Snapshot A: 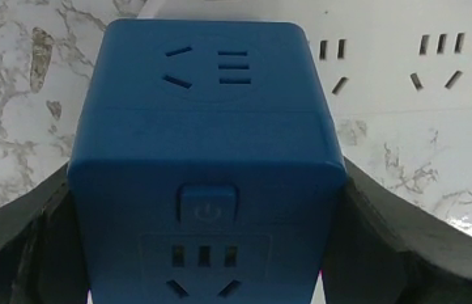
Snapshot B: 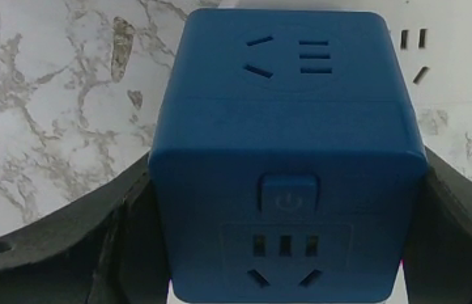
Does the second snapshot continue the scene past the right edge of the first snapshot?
No
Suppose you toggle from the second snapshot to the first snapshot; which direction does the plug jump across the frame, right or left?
Left
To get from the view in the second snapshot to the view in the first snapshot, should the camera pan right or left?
Right
